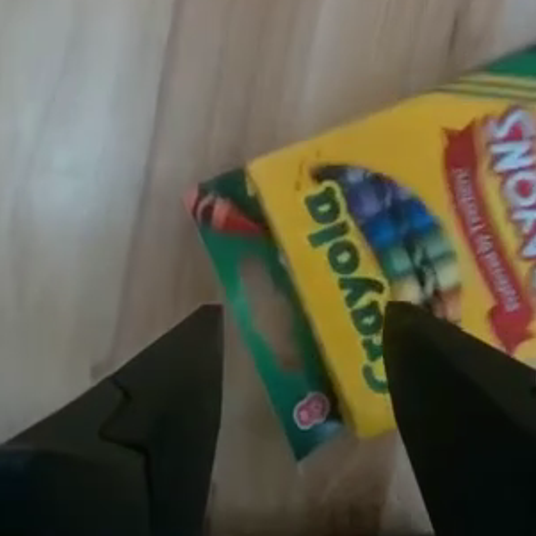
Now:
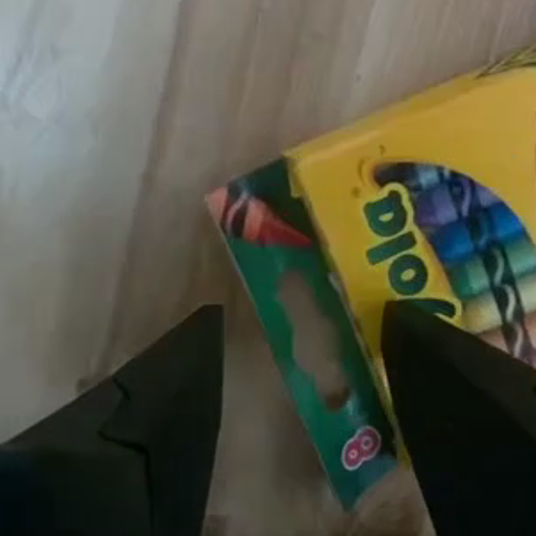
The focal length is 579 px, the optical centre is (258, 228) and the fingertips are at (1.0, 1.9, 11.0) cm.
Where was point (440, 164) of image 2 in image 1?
[365, 166]
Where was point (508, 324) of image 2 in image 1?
[428, 301]
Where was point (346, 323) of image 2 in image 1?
[295, 297]
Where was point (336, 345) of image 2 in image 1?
[289, 317]
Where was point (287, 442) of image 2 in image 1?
[253, 403]
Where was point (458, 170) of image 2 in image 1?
[380, 171]
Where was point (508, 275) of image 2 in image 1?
[425, 259]
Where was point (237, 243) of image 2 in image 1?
[207, 232]
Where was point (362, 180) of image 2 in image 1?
[302, 177]
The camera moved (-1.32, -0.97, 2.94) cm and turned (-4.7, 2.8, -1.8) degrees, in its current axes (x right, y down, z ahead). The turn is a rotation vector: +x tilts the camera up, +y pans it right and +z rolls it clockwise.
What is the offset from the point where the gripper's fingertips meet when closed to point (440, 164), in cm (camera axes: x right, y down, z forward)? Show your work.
Match in image 1: (365, 166)
Lens distortion: small
With the camera's turn undone = (365, 166) rotated by (4.7, -2.8, 1.8) degrees = (340, 121)
Parallax in x = 340 - 440 = -100 px
Pixels from centre = 340 - 258 = 82 px
Depth = (focal length × move right - pixels from centre × move ahead) / parallax = (579 × (-1.32) - 82 × 2.94) / (-100) = (-764.28 - 241.08) / (-100) = -1005.36 / (-100) = 10.1 cm
Right of the camera = (x - centre x) × depth / focal length = (440 - 258) × 10.1 / 579 = 3.2 cm
Down from the camera = (y - centre y) × depth / focal length = (164 - 228) × 10.1 / 579 = -1.1 cm
From the fingertips = (right, down, depth) - fingertips = (3.2, -1.1, 10.1) - (1.0, 1.9, 11.0) = (2.2, -3.0, -0.9) cm
Between the fingers? no
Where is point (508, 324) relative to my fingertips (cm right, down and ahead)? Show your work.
Match in image 1: (428, 301)
Lens distortion: small
With the camera's turn undone = (428, 301) rotated by (4.7, -2.8, 1.8) degrees = (395, 257)
Parallax in x = 395 - 508 = -113 px
Pixels from centre = 395 - 258 = 137 px
Depth = (focal length × move right - pixels from centre × move ahead) / parallax = (579 × (-1.32) - 137 × 2.94) / (-113) = (-764.28 - 402.78) / (-113) = -1167.06 / (-113) = 10.3 cm
Right of the camera = (x - centre x) × depth / focal length = (508 - 258) × 10.3 / 579 = 4.4 cm
Down from the camera = (y - centre y) × depth / focal length = (324 - 228) × 10.3 / 579 = 1.7 cm
From the fingertips = (right, down, depth) - fingertips = (4.4, 1.7, 10.3) - (1.0, 1.9, 11.0) = (3.4, -0.2, -0.7) cm
Between the fingers? maybe
